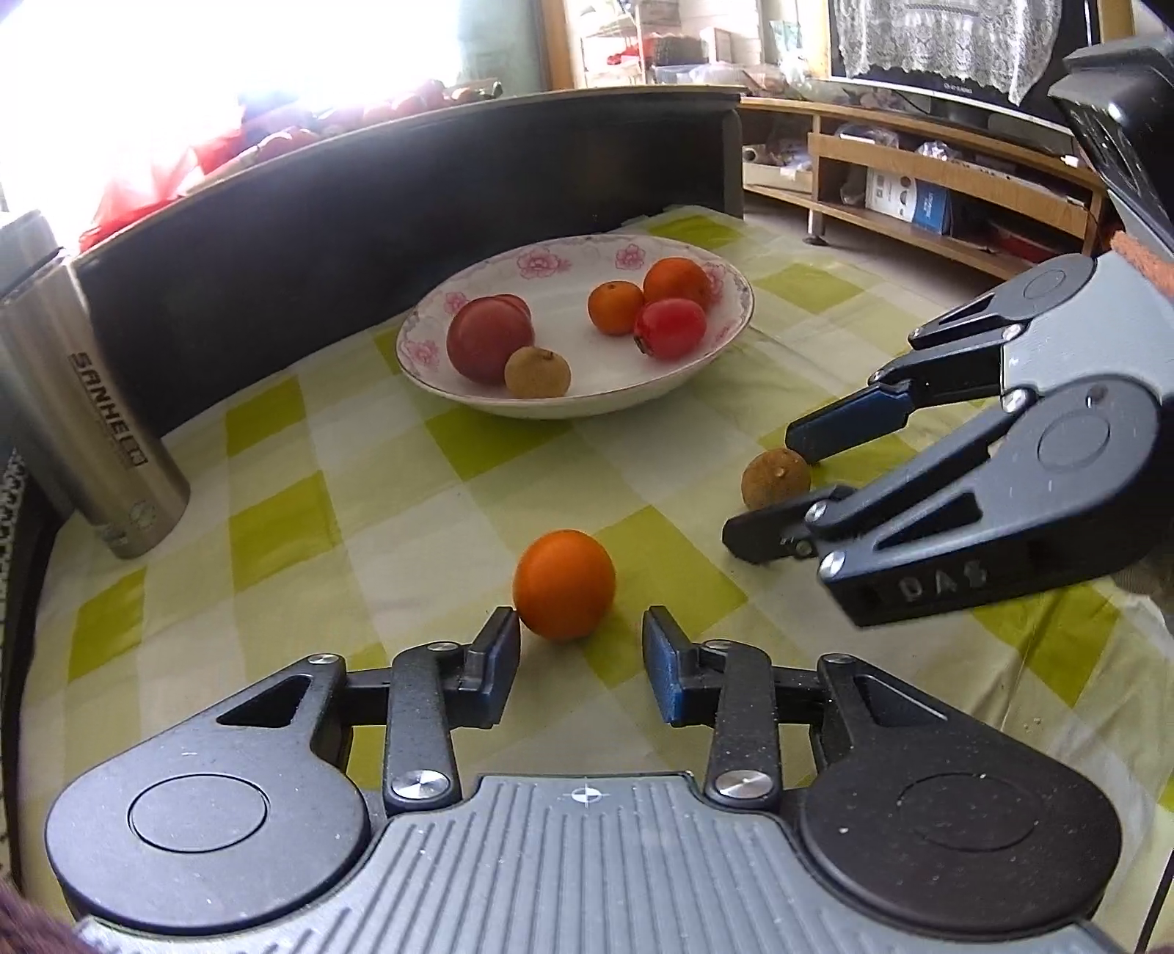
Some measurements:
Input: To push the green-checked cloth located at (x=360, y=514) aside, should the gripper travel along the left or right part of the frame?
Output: left
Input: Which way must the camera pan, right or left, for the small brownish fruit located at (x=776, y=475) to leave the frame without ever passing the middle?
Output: left
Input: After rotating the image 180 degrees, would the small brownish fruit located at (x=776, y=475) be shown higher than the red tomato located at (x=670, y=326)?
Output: yes
